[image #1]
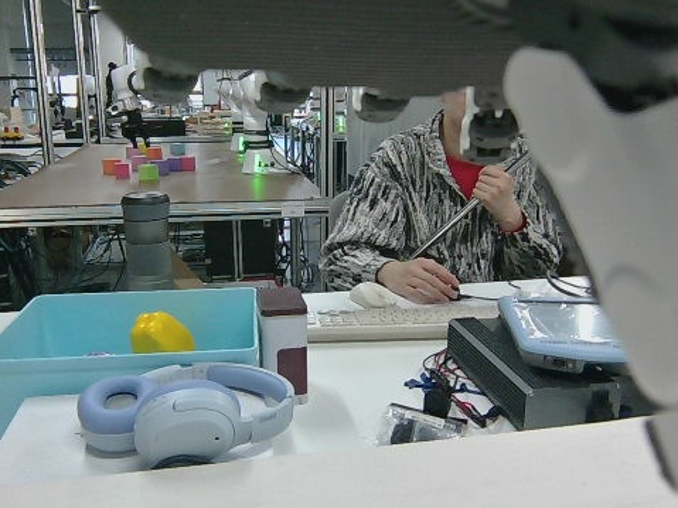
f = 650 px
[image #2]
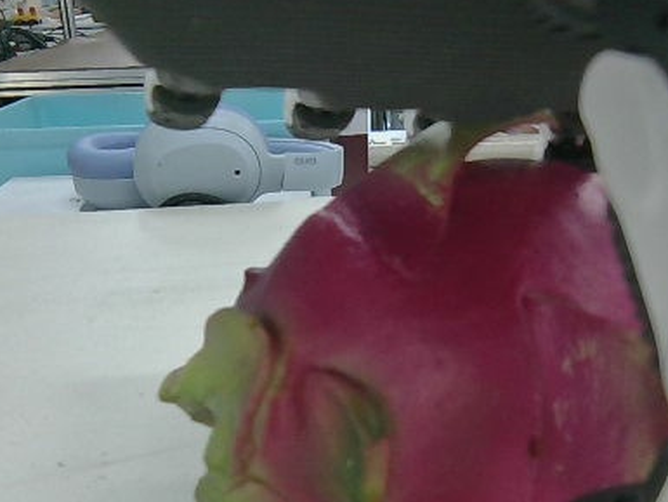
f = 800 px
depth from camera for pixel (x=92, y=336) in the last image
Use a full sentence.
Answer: Relative to the camera, pixel (x=92, y=336) in the last image sits at a depth of 35 centimetres.
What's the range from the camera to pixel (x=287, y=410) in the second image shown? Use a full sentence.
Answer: Pixel (x=287, y=410) in the second image shown lies at roughly 15 centimetres from the camera.
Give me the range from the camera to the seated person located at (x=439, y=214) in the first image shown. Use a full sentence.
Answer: Seen from the camera, the seated person located at (x=439, y=214) in the first image shown lies at a depth of 155 centimetres.
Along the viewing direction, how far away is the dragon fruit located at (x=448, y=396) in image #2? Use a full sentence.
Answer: The dragon fruit located at (x=448, y=396) in image #2 lies at roughly 14 centimetres from the camera.
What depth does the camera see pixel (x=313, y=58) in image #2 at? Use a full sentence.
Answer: The photo places pixel (x=313, y=58) in image #2 at a depth of 9 centimetres.
